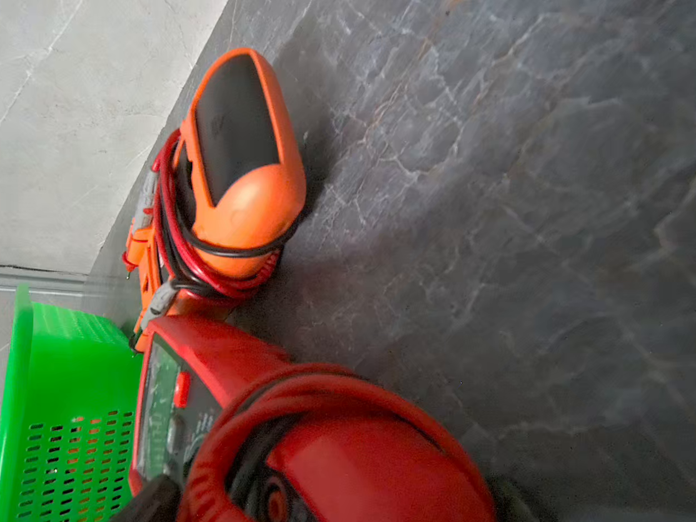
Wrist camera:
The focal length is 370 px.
How far is the point at 566,202 from where the picture was taken? Roughly is fine. Use a full sentence.
Relative to the camera, the point at 566,202 sits at a depth of 9 centimetres.
Distance, the point at 382,336 to the point at 459,486? Roughly is fine. Use a full sentence.
The point at 382,336 and the point at 459,486 are 6 centimetres apart.
Work out how far the point at 45,249 is from the point at 566,202. Roughly is fine. Use a full sentence.
distance from the point at 45,249 to the point at 566,202 is roughly 80 centimetres
Can you measure the point at 551,90 to the point at 132,398? Roughly is fine. Use a full sentence.
The point at 551,90 and the point at 132,398 sit about 33 centimetres from each other.
